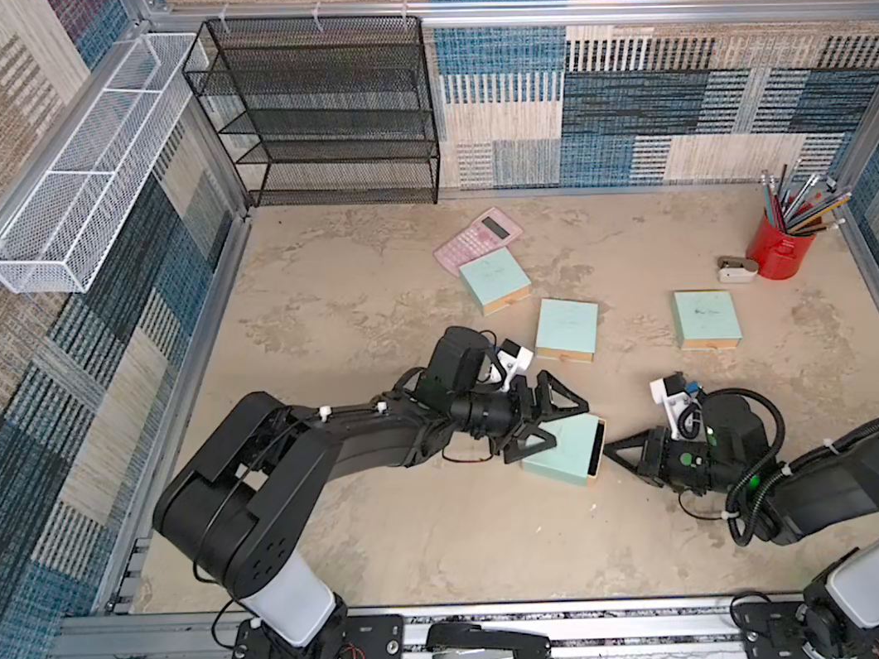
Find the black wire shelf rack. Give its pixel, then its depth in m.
(294, 104), 1.107 m
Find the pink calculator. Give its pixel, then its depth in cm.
(491, 230), 114.7 cm
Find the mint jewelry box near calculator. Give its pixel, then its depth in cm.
(495, 281), 105.9 cm
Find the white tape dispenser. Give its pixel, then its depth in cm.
(731, 270), 108.4 cm
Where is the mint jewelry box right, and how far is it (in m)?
(704, 320), 1.007 m
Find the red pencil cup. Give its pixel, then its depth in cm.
(777, 254), 103.9 cm
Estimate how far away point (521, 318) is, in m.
1.050
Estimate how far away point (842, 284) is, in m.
1.092
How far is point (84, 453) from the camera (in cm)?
81.6
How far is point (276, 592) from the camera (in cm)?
54.0
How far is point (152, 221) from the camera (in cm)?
98.2
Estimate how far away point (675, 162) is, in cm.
123.6
